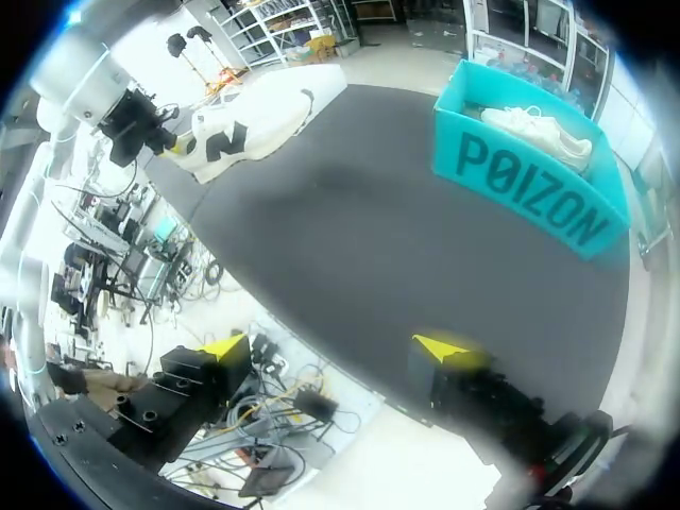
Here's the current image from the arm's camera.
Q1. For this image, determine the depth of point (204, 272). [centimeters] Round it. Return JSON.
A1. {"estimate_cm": 154}

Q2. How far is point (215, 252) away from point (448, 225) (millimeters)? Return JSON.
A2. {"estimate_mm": 522}

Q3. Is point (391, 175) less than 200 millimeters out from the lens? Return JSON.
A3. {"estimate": false}

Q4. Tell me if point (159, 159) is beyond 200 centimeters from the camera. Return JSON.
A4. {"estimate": false}

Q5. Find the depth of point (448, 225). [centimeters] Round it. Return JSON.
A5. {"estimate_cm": 35}

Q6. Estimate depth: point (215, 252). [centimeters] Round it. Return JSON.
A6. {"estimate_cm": 51}

